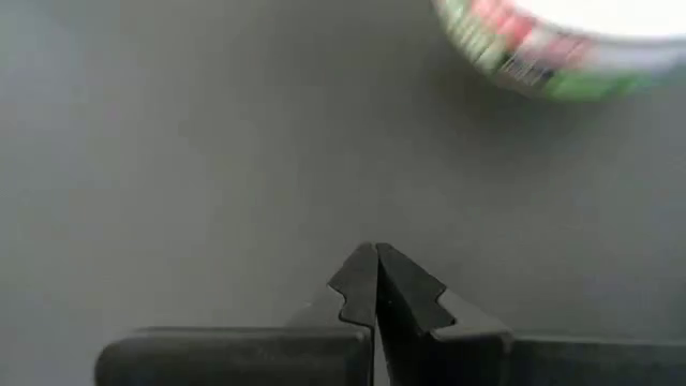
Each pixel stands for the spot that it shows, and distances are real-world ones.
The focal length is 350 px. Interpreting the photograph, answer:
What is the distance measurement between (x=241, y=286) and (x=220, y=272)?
12mm

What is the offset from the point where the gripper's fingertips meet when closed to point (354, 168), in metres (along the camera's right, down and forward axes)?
(-0.006, -0.030, 0.038)

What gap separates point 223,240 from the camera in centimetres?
15.3

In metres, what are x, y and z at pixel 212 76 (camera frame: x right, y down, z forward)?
(-0.065, -0.059, 0.170)

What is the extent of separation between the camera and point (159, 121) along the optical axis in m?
0.17

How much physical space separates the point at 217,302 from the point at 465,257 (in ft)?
0.34

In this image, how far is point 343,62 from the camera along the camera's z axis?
0.16m

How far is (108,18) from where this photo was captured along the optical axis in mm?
191

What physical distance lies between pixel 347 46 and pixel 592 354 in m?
0.15

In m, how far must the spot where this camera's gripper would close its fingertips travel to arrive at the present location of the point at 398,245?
0.03

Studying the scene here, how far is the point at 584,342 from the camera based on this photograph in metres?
0.03

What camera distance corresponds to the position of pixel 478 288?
0.13 meters

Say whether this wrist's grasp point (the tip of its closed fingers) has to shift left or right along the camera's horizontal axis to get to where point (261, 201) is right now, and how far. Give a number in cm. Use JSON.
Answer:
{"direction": "left", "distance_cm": 4.7}

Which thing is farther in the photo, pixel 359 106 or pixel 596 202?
pixel 359 106

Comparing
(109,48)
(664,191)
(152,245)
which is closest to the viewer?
(664,191)

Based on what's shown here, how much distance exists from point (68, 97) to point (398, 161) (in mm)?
183

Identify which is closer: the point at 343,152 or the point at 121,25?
the point at 343,152

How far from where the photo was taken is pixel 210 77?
0.559ft

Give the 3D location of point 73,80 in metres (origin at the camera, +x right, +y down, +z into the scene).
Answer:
(-0.149, -0.063, 0.189)

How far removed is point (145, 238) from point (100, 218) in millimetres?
29

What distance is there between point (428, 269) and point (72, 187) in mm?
180

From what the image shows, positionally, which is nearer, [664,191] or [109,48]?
[664,191]

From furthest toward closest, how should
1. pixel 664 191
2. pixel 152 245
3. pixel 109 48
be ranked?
1. pixel 109 48
2. pixel 152 245
3. pixel 664 191

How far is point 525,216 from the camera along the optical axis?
130mm

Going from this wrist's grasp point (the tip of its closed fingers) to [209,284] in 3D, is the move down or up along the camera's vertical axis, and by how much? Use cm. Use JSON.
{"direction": "down", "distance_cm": 2.0}

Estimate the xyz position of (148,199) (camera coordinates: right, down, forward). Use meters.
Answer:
(-0.094, 0.002, 0.165)

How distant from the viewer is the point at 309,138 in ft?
0.51
